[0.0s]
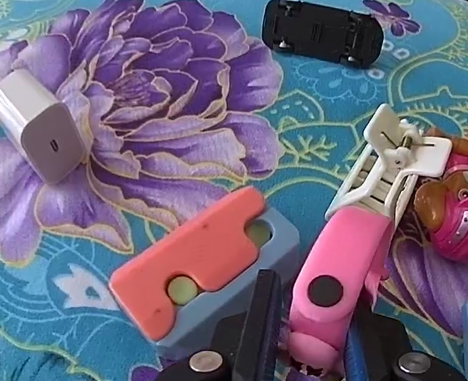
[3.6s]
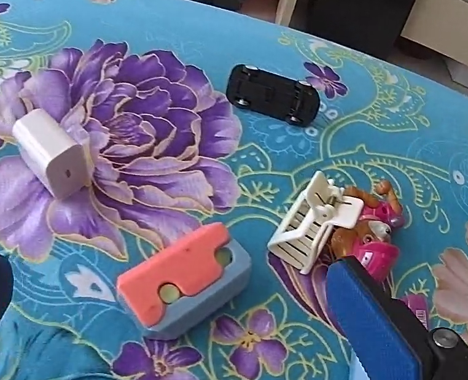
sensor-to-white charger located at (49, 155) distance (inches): 7.5
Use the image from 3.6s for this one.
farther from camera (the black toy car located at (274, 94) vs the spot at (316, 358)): black toy car located at (274, 94)
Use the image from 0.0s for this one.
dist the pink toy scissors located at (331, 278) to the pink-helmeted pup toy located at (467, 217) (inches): 3.3
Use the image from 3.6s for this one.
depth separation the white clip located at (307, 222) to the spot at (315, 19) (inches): 38.1
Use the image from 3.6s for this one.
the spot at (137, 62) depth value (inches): 11.9
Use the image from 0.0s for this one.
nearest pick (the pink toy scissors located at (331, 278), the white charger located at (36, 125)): pink toy scissors
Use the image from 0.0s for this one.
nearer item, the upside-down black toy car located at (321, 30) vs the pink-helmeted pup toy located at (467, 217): pink-helmeted pup toy
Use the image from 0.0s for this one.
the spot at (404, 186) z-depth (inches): 6.2
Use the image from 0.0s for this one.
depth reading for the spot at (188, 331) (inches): 5.2
